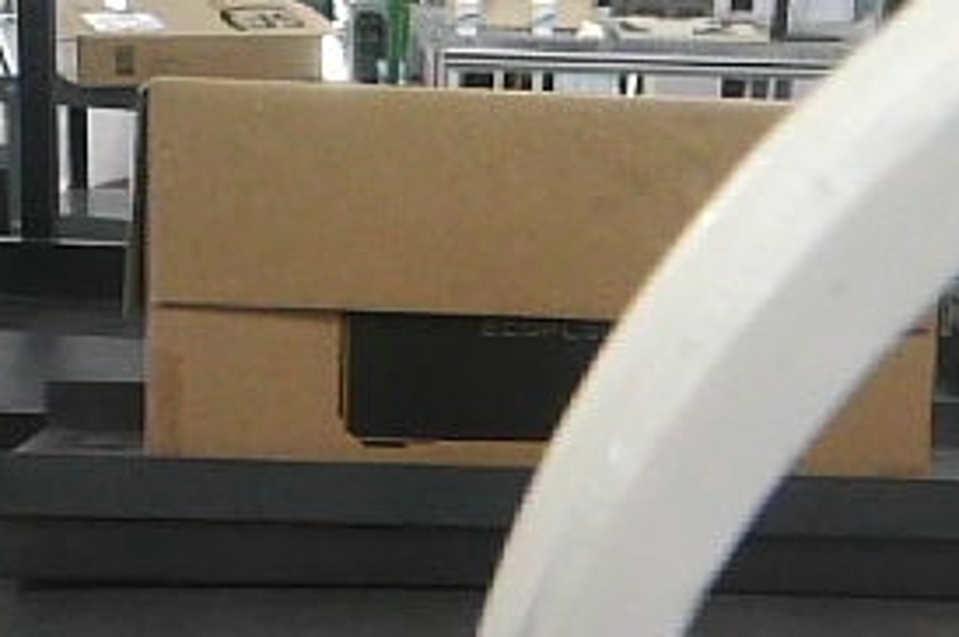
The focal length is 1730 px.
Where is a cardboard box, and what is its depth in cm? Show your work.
Pixel: (386, 271)
Endpoints: (451, 464), (463, 93)
Size in pixels = √((463 − 451)² + (464 − 93)²) = 371 px
True size ≈ 21.8 cm
Depth = focal length × true size / size in pixels = 1730 × 21.8 / 371 = 101.7 cm
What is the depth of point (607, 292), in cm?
100.4
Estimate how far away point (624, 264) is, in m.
1.001
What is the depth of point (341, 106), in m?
0.968
